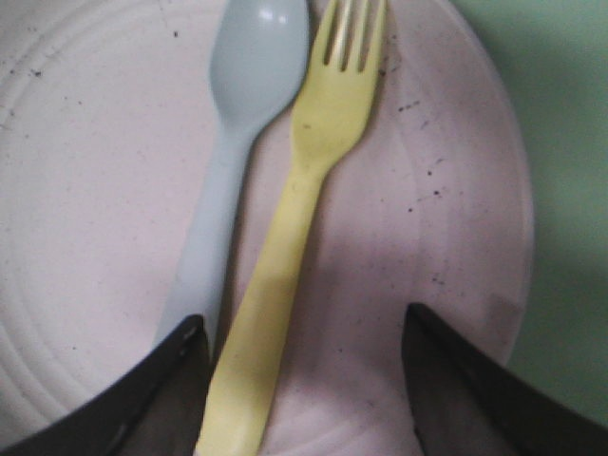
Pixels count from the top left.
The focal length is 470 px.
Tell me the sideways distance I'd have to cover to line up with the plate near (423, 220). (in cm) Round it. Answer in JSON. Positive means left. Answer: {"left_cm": -4}
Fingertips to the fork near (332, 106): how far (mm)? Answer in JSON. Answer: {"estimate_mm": 74}
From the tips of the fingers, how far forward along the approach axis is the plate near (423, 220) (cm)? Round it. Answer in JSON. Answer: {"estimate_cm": 5}
